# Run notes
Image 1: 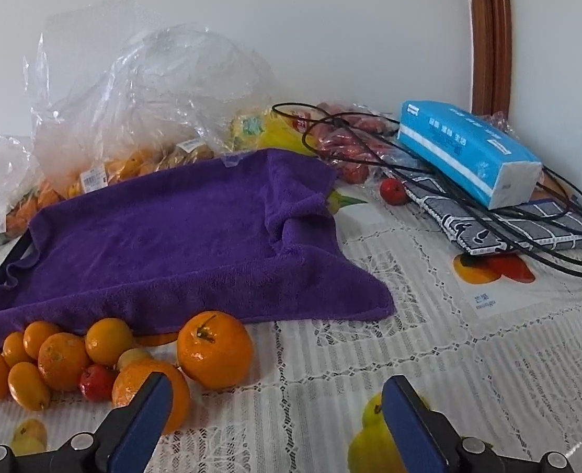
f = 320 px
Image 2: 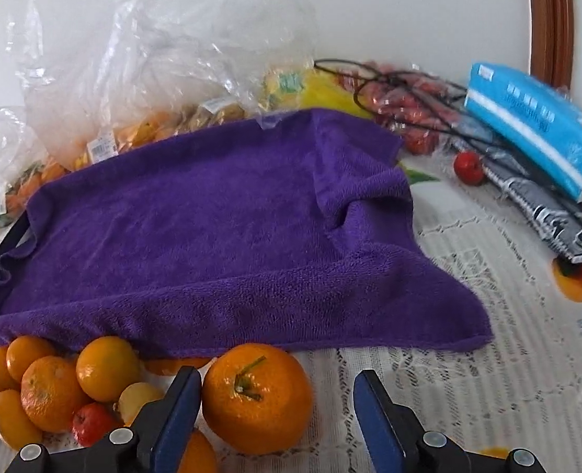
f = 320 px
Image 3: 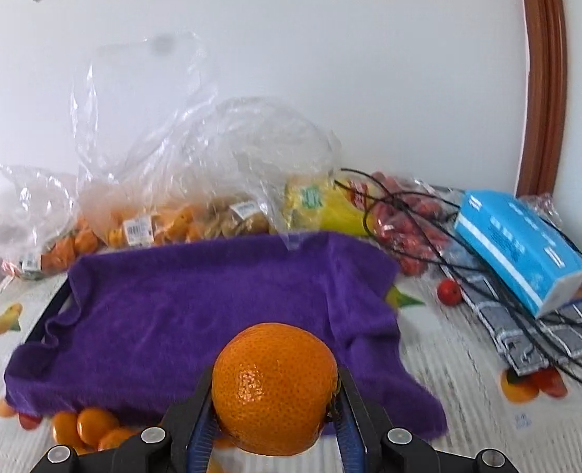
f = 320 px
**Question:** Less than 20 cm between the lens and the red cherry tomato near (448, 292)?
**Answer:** No.

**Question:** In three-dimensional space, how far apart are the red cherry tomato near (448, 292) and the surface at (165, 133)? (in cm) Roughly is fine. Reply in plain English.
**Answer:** The actual distance between the red cherry tomato near (448, 292) and the surface at (165, 133) is close to 33 cm.

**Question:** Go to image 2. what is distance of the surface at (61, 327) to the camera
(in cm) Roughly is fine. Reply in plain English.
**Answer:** The camera sees the surface at (61, 327) at a depth of 14 cm.

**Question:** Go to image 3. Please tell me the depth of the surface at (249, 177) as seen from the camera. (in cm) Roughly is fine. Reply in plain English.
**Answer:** The surface at (249, 177) lies at roughly 34 cm from the camera.

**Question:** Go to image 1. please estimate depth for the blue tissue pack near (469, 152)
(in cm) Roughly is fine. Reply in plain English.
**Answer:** The distance from the camera to the blue tissue pack near (469, 152) is 27 cm.

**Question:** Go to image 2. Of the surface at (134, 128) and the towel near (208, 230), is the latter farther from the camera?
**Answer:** No.

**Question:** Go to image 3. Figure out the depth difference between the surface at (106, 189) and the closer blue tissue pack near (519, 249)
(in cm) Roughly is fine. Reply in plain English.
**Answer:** Relative to the blue tissue pack near (519, 249), the surface at (106, 189) is further back by 8 cm.

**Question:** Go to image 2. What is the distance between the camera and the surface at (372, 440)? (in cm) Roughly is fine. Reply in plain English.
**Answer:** The camera is separated from the surface at (372, 440) by 8 cm.

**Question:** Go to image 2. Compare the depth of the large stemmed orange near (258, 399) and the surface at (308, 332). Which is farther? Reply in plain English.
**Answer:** From the camera's viewpoint, the farther of the large stemmed orange near (258, 399) and the surface at (308, 332) is the surface at (308, 332).

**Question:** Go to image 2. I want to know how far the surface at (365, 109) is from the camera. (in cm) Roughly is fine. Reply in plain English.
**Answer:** In camera coordinates, the surface at (365, 109) has a depth of 27 cm.

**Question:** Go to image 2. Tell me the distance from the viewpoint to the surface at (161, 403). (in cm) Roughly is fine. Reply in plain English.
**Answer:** The depth at the surface at (161, 403) is 8 cm.

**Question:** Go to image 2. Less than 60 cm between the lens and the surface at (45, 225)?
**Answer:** Yes.

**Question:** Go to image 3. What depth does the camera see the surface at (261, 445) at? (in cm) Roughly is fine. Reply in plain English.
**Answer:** The depth of the surface at (261, 445) is 8 cm.

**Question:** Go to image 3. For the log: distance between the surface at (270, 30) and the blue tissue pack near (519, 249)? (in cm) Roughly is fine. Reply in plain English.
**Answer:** The 3D distance between the surface at (270, 30) and the blue tissue pack near (519, 249) comes to 42 cm.

